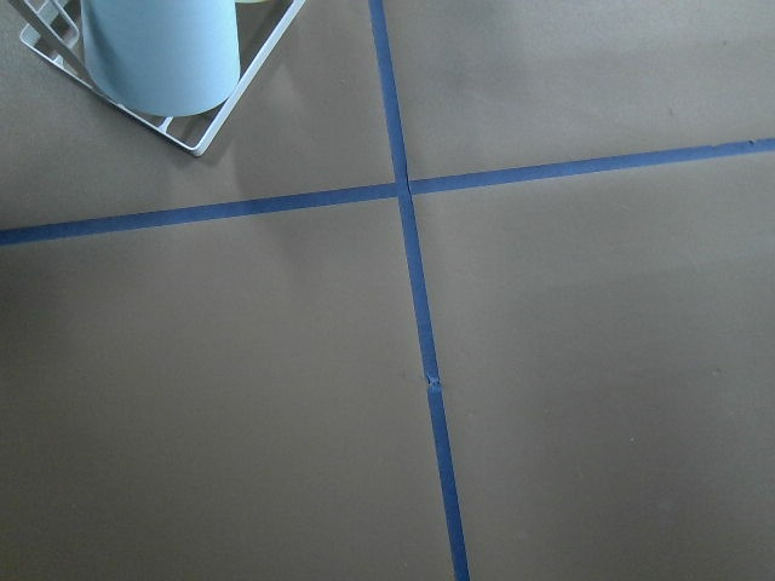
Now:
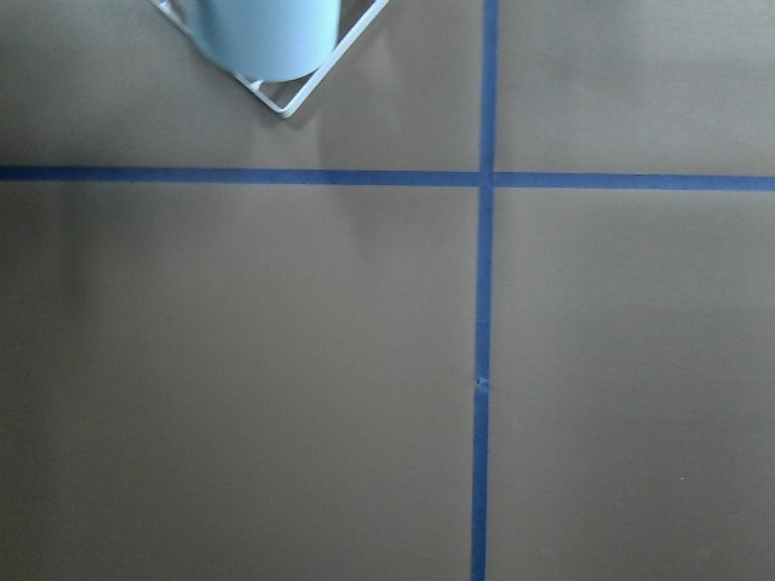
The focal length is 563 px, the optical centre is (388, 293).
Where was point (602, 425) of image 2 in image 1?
[551, 402]
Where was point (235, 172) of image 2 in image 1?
[155, 215]
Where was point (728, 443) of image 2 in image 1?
[665, 398]
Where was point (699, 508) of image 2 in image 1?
[652, 465]
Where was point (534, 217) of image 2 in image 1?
[454, 217]
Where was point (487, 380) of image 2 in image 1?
[437, 379]
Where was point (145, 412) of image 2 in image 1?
[94, 476]
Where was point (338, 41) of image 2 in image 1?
[242, 72]
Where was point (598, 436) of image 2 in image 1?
[549, 413]
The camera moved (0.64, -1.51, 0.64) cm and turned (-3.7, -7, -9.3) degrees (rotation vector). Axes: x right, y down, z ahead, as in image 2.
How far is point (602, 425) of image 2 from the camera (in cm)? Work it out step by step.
In image 1: (551, 402)
Lens distortion: small
Without the rotation = (551, 402) rotated by (3.7, 7, 9.3) degrees = (608, 400)
Parallax in y = 400 - 425 = -25 px
Pixels from centre = 400 - 293 = 107 px
Depth = (focal length · move down - pixels from centre · move ahead) / parallax = (563 · (-1.51) - 107 · 0.64) / (-25) = (-850.13 - 68.48) / (-25) = -918.61 / (-25) = 36.7 cm
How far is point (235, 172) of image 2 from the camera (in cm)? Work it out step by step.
In image 1: (155, 215)
Lens distortion: small
Without the rotation = (155, 215) rotated by (3.7, 7, 9.3) degrees = (247, 151)
Parallax in y = 151 - 172 = -21 px
Pixels from centre = 151 - 293 = -142 px
Depth = (focal length · move down - pixels from centre · move ahead) / parallax = (563 · (-1.51) - (-142) · 0.64) / (-21) = (-850.13 - (-90.88)) / (-21) = -759.25 / (-21) = 36.2 cm
